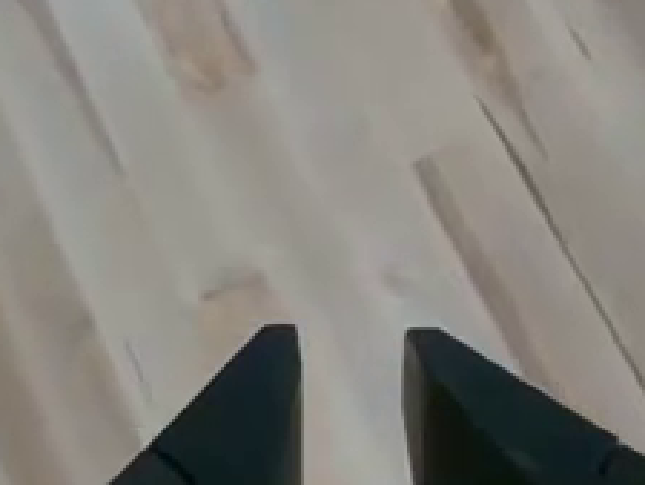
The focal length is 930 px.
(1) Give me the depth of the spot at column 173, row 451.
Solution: 7.2 cm.
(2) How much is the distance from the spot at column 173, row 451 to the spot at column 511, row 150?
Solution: 39.8 cm.
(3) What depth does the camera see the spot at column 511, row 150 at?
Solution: 45.2 cm.
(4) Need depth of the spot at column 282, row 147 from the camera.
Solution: 46.9 cm.
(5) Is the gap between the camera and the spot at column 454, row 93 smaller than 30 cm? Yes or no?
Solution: No.
